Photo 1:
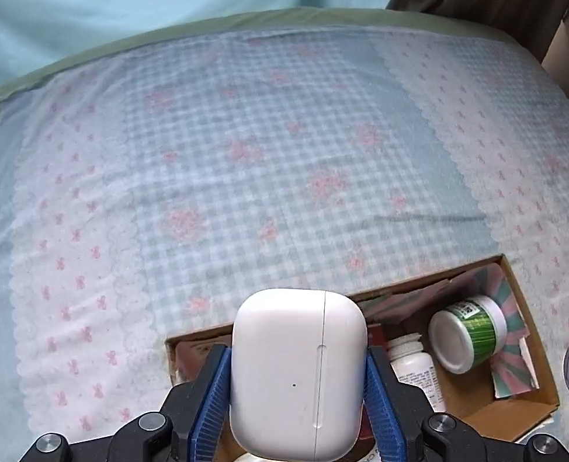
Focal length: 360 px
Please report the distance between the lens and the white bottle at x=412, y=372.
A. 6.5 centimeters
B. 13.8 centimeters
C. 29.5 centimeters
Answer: C.
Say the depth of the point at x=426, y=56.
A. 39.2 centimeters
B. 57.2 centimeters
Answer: B.
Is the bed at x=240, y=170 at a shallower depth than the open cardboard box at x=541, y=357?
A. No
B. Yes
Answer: A.
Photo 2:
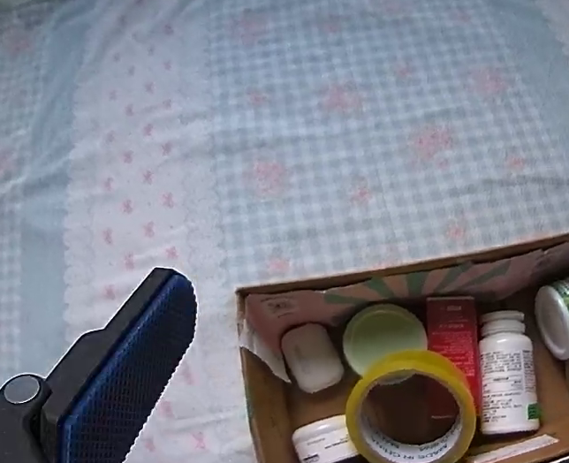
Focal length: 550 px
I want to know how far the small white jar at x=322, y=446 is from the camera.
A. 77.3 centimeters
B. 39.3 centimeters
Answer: B.
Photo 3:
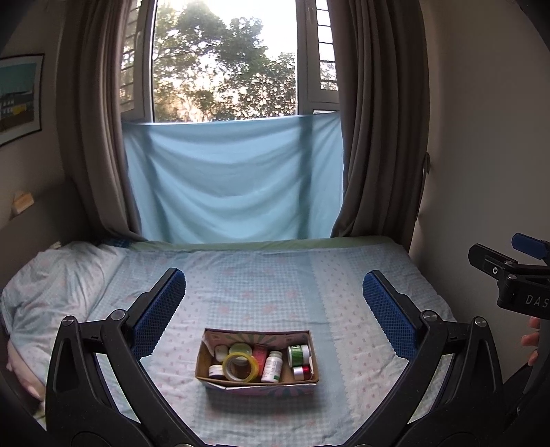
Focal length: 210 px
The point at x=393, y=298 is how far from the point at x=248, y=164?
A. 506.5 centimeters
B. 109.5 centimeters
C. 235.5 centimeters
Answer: B.
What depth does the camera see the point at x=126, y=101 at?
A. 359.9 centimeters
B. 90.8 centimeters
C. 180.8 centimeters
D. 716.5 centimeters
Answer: B.
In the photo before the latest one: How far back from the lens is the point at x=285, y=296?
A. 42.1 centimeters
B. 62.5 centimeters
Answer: A.
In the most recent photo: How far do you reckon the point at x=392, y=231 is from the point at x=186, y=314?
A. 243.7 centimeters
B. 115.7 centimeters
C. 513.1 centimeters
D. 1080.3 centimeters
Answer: B.
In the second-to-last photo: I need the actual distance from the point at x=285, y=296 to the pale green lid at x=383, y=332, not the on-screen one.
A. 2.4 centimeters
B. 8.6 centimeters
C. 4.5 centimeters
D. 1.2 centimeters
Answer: B.
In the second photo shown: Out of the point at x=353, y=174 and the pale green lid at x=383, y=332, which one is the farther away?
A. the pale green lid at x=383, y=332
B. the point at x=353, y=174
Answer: B.
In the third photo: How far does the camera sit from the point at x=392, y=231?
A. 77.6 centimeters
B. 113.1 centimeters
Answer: B.
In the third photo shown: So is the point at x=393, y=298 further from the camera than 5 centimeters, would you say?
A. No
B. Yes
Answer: B.
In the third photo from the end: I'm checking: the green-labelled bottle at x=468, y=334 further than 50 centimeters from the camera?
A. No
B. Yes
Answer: A.
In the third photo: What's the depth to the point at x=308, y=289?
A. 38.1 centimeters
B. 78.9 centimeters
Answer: B.
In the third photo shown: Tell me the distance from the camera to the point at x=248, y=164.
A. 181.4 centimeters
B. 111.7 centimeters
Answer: B.
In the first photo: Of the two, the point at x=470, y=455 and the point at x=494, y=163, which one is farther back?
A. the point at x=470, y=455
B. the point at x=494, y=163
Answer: B.
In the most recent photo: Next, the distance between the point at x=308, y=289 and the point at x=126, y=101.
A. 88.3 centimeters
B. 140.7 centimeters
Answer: B.
